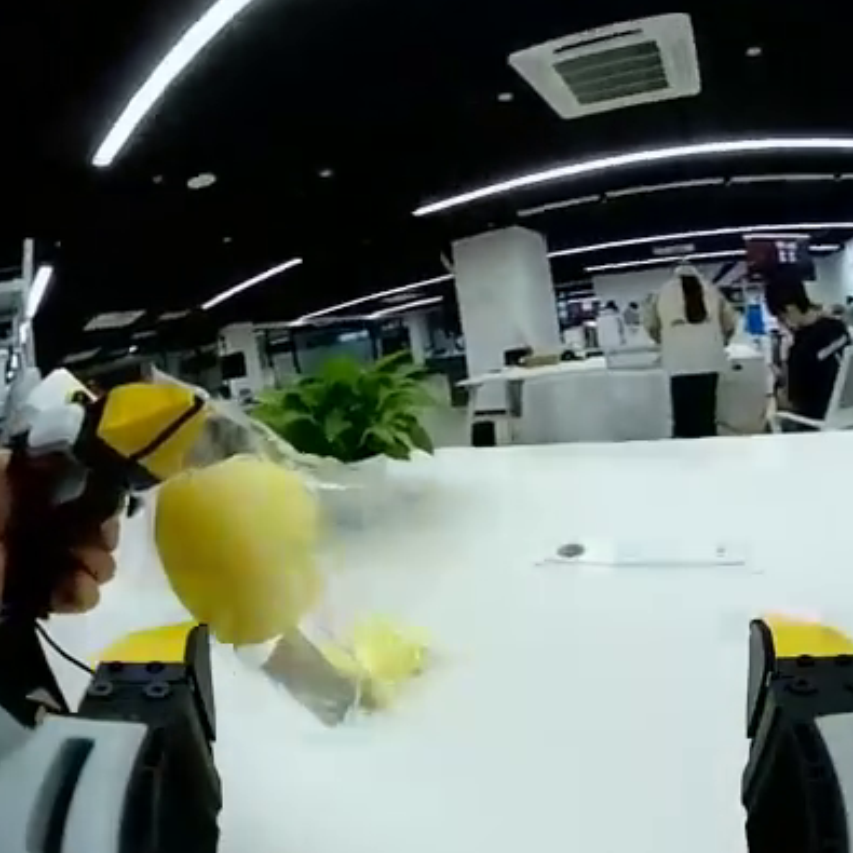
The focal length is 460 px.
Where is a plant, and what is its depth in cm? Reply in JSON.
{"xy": [353, 413], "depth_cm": 78.4}
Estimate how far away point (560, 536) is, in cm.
65.9
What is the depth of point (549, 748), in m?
0.284
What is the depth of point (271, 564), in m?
0.146
